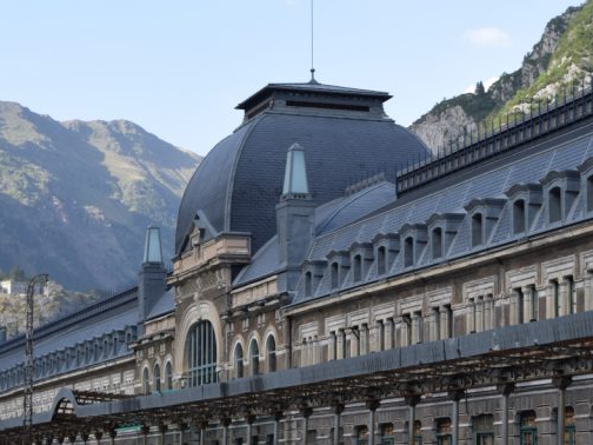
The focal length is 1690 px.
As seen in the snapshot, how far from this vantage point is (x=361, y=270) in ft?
224

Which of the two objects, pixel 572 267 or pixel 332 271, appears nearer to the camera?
pixel 572 267

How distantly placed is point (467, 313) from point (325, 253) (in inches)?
688

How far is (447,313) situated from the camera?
60418mm

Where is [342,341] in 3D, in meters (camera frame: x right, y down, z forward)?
(1.94, 4.99, 70.38)

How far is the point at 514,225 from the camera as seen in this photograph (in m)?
55.0

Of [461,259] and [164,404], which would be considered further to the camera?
[164,404]

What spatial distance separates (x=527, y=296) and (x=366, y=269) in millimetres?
14525

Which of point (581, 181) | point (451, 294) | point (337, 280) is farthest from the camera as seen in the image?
point (337, 280)

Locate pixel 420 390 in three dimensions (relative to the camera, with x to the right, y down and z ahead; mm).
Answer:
(3675, 4964, 49858)

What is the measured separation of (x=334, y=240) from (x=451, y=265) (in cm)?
1689

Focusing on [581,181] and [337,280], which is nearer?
[581,181]

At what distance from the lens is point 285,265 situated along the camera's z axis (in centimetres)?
7667

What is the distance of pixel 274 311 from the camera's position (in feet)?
254

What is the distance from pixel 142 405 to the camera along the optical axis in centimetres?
7171

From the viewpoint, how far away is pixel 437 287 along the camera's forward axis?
61.2 meters

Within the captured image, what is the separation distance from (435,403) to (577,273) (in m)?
10.4

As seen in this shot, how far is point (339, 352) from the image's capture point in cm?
7068

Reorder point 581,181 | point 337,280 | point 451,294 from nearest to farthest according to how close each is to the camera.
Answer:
point 581,181
point 451,294
point 337,280

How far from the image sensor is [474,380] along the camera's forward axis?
46110 mm

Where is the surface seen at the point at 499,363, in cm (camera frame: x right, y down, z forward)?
(524, 363, 4347)

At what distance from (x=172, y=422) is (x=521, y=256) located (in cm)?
2636

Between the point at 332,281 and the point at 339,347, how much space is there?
2.93 m
